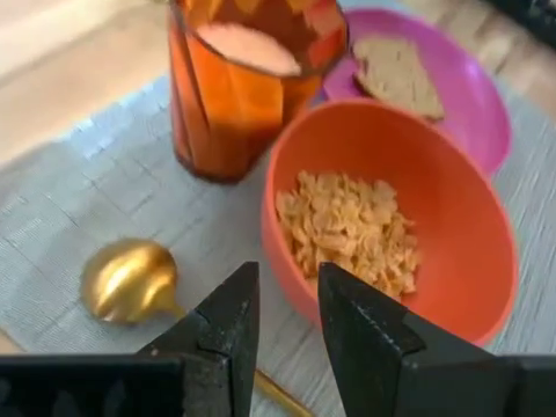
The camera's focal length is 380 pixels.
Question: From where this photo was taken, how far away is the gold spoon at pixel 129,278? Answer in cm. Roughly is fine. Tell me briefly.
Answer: In this image, the depth of the gold spoon at pixel 129,278 is roughly 19 cm.

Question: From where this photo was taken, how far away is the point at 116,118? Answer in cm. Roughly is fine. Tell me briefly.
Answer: In this image, the depth of the point at 116,118 is roughly 24 cm.

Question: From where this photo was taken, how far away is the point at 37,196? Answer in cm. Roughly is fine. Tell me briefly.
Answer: In this image, the depth of the point at 37,196 is roughly 21 cm.

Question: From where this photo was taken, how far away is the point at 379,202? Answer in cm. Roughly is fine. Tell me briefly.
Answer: In this image, the depth of the point at 379,202 is roughly 26 cm.

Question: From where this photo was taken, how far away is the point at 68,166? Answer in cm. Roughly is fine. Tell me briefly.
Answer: In this image, the depth of the point at 68,166 is roughly 22 cm.

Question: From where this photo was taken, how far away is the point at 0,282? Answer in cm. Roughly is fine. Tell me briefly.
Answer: In this image, the depth of the point at 0,282 is roughly 18 cm.

